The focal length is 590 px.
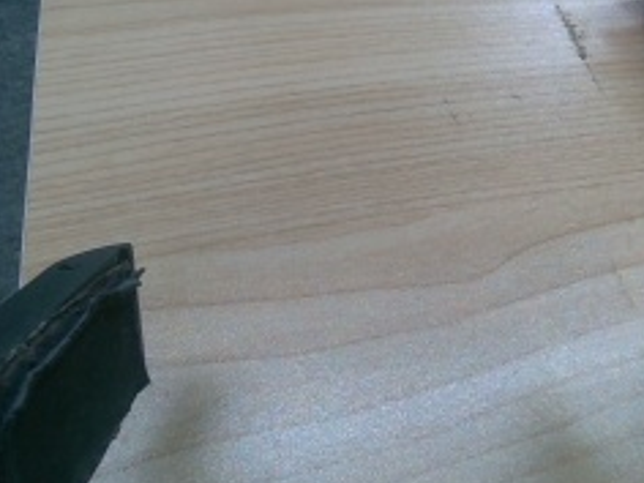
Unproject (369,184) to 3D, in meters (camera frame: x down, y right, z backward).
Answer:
(-0.014, 0.012, -0.143)

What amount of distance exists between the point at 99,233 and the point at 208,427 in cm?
5.2

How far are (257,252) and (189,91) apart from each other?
53 millimetres

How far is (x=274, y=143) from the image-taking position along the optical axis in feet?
0.489

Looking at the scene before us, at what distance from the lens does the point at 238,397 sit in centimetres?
11.8

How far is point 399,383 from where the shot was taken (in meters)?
0.119

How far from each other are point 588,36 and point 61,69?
0.148 meters

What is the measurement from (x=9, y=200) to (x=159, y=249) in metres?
0.824

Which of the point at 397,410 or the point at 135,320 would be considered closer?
the point at 135,320

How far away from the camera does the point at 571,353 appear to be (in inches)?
4.80

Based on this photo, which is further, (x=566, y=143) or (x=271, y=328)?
(x=566, y=143)

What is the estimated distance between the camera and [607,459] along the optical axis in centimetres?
11.2

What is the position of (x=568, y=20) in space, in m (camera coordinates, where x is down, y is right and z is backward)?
(-0.065, 0.073, -0.171)

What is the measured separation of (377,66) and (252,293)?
74 mm

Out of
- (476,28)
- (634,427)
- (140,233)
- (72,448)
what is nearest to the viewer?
(72,448)

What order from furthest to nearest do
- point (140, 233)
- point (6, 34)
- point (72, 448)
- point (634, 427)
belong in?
1. point (6, 34)
2. point (140, 233)
3. point (634, 427)
4. point (72, 448)

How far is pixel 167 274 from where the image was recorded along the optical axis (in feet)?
0.432

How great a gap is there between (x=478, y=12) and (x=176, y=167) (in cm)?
10.0

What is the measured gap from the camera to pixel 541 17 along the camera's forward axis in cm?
17.2

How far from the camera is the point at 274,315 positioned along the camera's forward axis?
0.127 meters

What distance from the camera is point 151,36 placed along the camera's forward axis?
0.549ft

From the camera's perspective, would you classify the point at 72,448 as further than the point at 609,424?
No

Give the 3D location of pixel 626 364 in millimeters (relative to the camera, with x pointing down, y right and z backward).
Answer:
(25, 63, -121)
